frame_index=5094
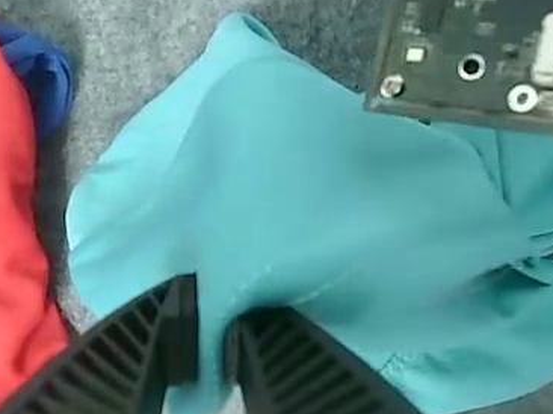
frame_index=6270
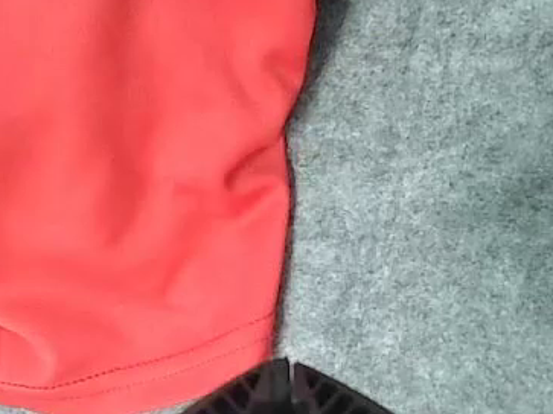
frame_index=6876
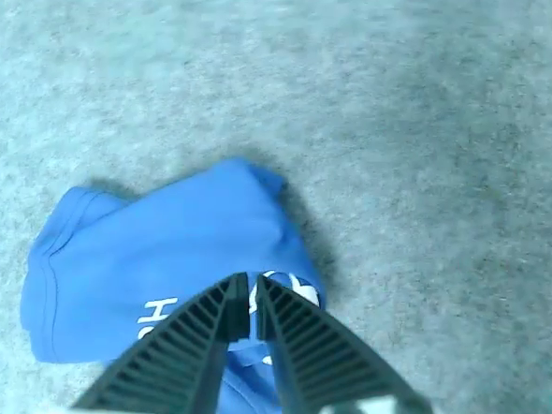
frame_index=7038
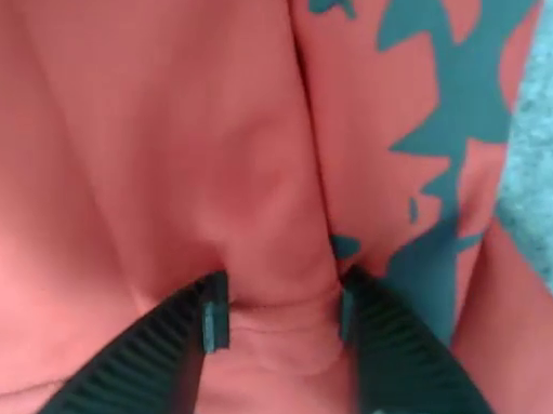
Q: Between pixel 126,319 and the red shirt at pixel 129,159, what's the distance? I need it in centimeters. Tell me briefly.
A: approx 4.4 cm
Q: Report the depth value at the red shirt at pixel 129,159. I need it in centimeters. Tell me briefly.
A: It's 10.7 cm away.
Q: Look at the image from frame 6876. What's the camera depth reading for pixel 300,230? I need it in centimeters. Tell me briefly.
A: Maybe 27.1 cm.
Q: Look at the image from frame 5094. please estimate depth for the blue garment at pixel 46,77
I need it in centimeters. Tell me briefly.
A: 24.1 cm.
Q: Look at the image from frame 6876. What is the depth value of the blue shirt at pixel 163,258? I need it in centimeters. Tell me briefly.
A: About 24.2 cm from the camera.
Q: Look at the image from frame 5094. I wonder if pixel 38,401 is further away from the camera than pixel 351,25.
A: No
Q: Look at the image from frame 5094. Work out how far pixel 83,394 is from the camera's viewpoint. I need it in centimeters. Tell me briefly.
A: Around 9.7 cm.
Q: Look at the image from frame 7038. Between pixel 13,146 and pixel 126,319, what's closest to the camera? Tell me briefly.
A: The nearer one is pixel 13,146.
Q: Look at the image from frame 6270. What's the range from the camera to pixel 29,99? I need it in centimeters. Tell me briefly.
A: Maybe 20.2 cm.
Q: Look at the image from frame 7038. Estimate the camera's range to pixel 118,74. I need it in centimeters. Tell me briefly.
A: Pixel 118,74 sits about 9.9 cm away.
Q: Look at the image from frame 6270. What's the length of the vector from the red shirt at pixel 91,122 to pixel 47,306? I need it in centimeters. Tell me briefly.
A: Best guess: 6.9 cm.
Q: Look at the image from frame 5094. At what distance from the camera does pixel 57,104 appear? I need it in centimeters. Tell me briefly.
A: Maybe 24.9 cm.
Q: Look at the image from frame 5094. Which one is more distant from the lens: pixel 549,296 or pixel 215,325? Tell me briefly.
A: That would be pixel 549,296.
